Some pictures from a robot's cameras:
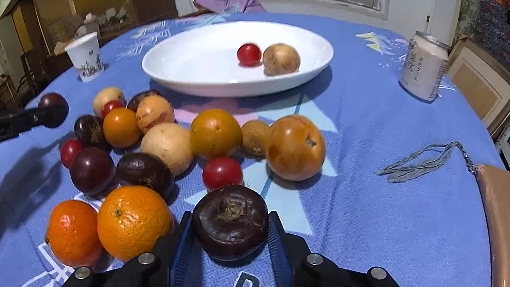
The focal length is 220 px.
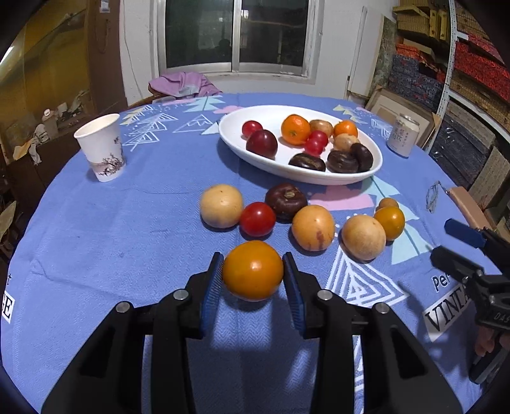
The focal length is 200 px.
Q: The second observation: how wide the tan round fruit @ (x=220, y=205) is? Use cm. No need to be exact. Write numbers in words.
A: four centimetres
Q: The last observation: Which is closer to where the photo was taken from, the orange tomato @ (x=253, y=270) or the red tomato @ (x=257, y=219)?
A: the orange tomato
